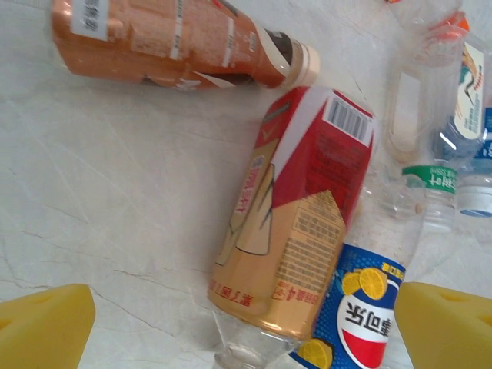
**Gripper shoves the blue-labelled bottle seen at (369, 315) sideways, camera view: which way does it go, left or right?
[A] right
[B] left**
[A] right

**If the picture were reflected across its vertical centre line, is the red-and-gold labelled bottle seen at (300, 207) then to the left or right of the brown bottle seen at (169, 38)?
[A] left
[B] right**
[A] left

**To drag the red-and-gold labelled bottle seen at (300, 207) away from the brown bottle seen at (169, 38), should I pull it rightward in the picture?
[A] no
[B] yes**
[B] yes

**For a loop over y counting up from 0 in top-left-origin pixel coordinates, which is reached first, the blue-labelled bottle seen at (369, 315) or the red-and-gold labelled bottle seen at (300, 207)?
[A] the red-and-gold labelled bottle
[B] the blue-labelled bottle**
[A] the red-and-gold labelled bottle

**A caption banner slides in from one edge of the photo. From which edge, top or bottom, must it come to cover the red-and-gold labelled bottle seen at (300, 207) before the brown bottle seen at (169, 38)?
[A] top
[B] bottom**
[B] bottom

